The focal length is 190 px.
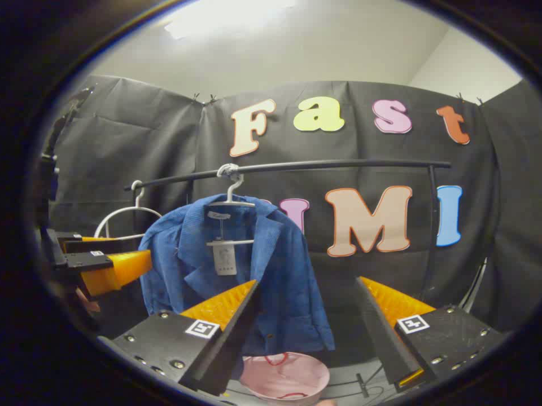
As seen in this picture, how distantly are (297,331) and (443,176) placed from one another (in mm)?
913

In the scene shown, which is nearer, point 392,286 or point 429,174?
point 429,174

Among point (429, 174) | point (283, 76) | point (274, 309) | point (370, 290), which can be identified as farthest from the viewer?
point (283, 76)

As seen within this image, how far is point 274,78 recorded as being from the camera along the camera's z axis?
838 mm

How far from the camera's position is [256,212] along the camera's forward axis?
43.2cm

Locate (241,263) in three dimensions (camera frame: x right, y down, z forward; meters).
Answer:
(-0.078, 0.168, 0.426)

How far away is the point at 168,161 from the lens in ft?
2.433

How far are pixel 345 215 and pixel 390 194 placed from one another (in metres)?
0.207

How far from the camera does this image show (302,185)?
71.4 cm

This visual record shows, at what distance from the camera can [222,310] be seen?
3.55 inches

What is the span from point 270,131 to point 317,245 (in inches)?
24.12

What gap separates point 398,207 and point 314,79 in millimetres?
893

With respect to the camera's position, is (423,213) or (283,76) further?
(283,76)

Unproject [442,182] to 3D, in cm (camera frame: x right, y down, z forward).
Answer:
(71.7, -10.8, 50.1)

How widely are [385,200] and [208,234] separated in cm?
62.3

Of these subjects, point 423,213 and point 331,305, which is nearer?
point 423,213

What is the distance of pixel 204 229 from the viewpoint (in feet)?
1.170

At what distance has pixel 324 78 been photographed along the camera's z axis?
29.67 inches

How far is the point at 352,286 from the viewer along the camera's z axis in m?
0.627

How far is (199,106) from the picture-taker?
879 millimetres

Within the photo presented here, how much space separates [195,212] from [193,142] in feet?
2.284

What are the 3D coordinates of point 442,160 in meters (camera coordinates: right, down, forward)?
(0.745, -0.229, 0.503)

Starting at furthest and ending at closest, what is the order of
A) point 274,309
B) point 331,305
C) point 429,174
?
point 331,305, point 274,309, point 429,174
